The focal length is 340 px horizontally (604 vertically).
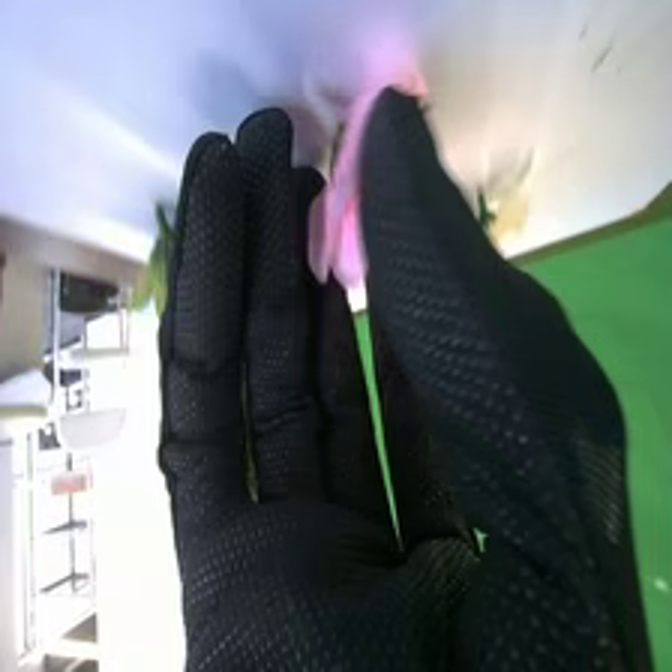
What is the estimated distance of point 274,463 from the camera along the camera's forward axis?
9.1 centimetres

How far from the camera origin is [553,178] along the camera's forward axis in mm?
184

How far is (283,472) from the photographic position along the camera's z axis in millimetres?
91

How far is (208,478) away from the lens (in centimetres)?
8.5
